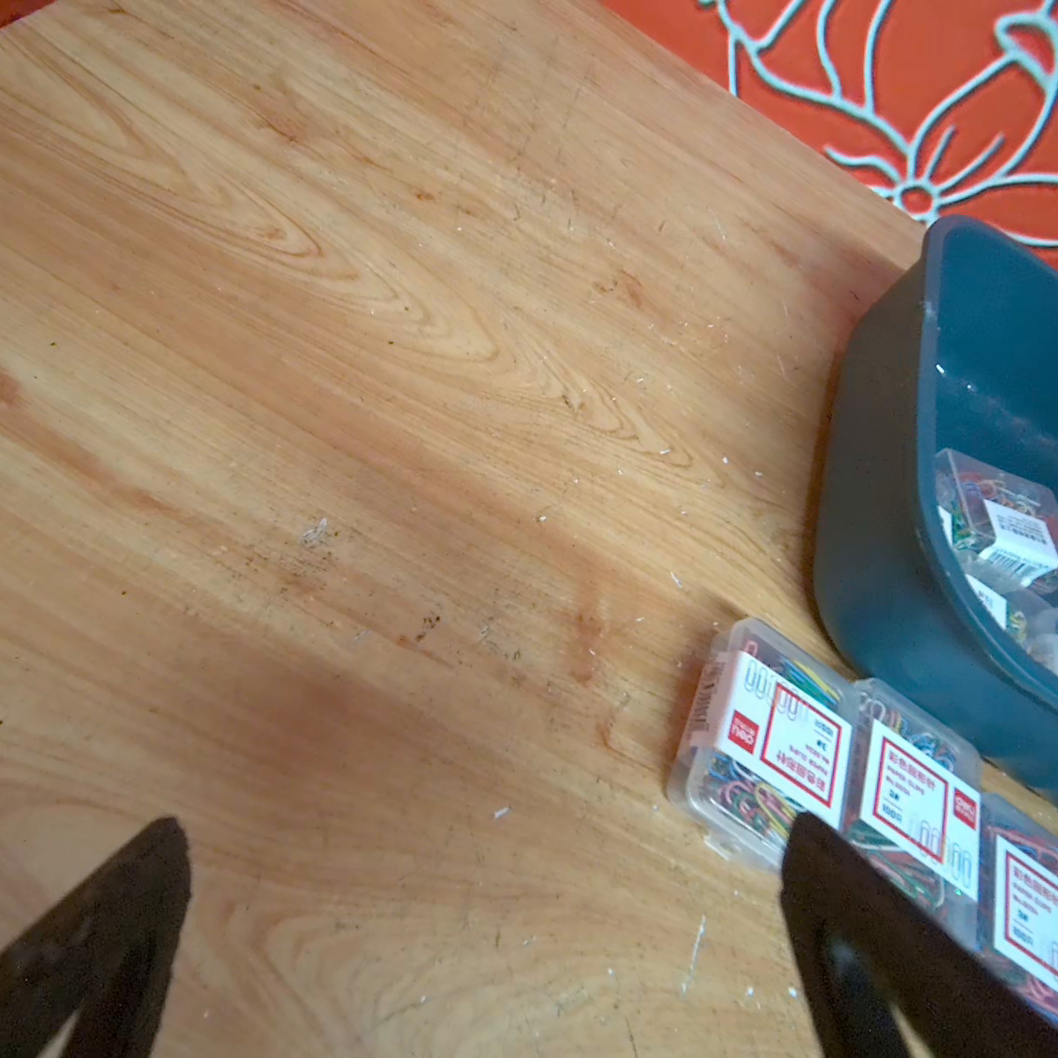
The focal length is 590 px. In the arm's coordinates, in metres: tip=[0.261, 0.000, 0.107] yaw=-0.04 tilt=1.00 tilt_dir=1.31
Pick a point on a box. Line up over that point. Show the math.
Box: at (765, 743)
Going straight down, the gripper lands at: (381, 851)
Error right in the picture ≈ 0.120 m
Error up in the picture ≈ 0.030 m
Picture right, in the arm's axes = (cos(yaw), sin(yaw)) = (cos(-0.04), sin(-0.04)) = (0.999, -0.040)
Picture up, in the arm's axes = (-sin(yaw), cos(yaw)) = (0.040, 0.999)
Move = error right × picture right + error up × picture up = 0.120 × (0.999, -0.040) + 0.030 × (0.040, 0.999) = (0.121, 0.025) m
Goal = tip + move = (0.261, 0.000) + (0.121, 0.025) = (0.382, 0.025) m
Distance to move = √(0.121² + 0.025²) = 0.124 m
Lined up before moving (within 0.02 m)? 0.124 ≥ 0.02, so no
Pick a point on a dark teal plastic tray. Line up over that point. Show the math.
Dark teal plastic tray: at (994, 365)
Going straight down, the gripper lands at: (381, 851)
Error right in the picture ≈ 0.329 m
Error up in the picture ≈ 0.232 m
Picture right, in the arm's axes = (cos(yaw), sin(yaw)) = (cos(-0.04), sin(-0.04)) = (0.999, -0.040)
Picture up, in the arm's axes = (-sin(yaw), cos(yaw)) = (0.040, 0.999)
Move = error right × picture right + error up × picture up = 0.329 × (0.999, -0.040) + 0.232 × (0.040, 0.999) = (0.338, 0.219) m
Goal = tip + move = (0.261, 0.000) + (0.338, 0.219) = (0.599, 0.219) m
Distance to move = √(0.338² + 0.219²) = 0.403 m
Lined up before moving (within 0.02 m)? 0.403 ≥ 0.02, so no
